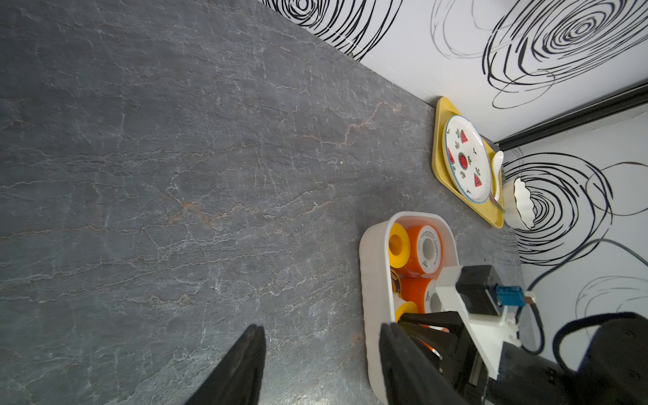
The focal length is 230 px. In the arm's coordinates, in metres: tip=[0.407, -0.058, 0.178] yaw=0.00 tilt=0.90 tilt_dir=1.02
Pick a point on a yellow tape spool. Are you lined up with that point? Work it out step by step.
Yellow tape spool: pixel (399, 239)
Where the gripper would land, going straight down: (231, 295)
Error right in the image ≈ 0.215 m
Error up in the image ≈ 0.061 m
Image right, in the arm's axes = (cos(yaw), sin(yaw)) = (cos(0.00), sin(0.00)) = (1.000, 0.000)
Image up, in the arm's axes = (-sin(yaw), cos(yaw)) = (0.000, 1.000)
Move = error right · image right + error up · image up = 0.215 · (1.000, 0.000) + 0.061 · (0.000, 1.000) = (0.215, 0.061) m
New position = tip + move = (0.407, -0.058) + (0.215, 0.061) = (0.622, 0.003) m
Distance to move = √(0.215² + 0.061²) = 0.223 m
Lined up (within 0.02 m)? 0.223 ≥ 0.02, so no
